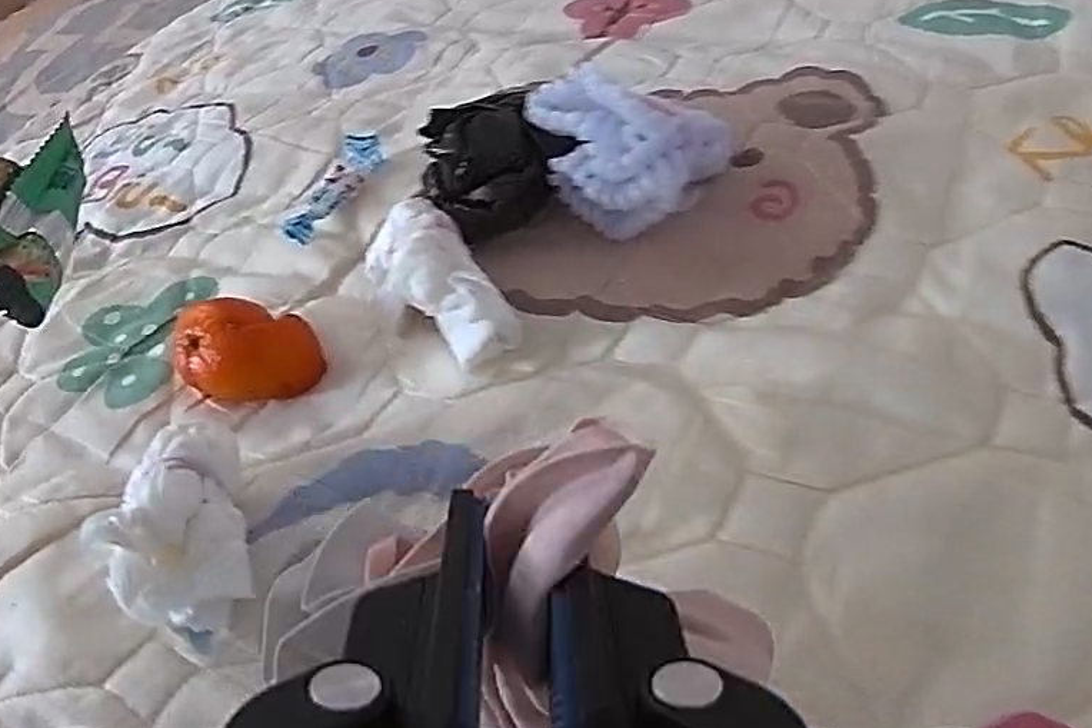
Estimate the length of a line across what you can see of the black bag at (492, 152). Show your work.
Real size ≈ 6.0 cm
Opposite edges: (478, 98), (514, 231)
Apparent size = √((514 − 478)² + (231 − 98)²) = 138 px
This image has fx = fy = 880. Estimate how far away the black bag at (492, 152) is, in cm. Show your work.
Distance from the camera = focal length × real size ÷ apparent size = 880 × 6.0 ÷ 138 = 38.3 cm
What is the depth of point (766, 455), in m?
0.266
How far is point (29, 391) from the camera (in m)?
0.385
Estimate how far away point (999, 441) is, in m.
0.250
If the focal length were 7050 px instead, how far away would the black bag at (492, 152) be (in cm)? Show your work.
Distance from the camera = focal length × real size ÷ apparent size = 7050 × 6.0 ÷ 138 = 306.5 cm
